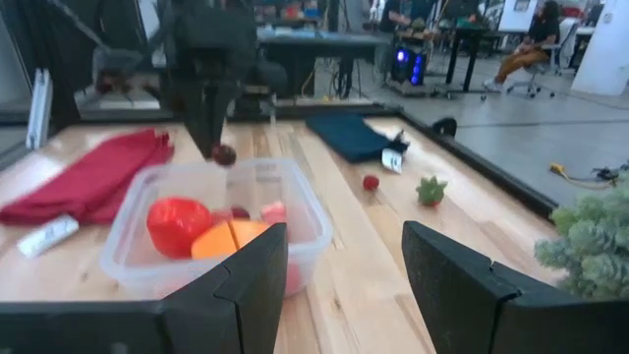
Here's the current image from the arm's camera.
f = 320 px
Q: If a pan meant to centre the red tomato @ (x=180, y=217) went the wrong way, which edge of the view would the red tomato @ (x=180, y=217) drift toward, left or right?
A: Left.
Q: For the red tomato @ (x=180, y=217) to be kept by the crop, which half of the frame should be trimmed off, left or right?
A: Right.
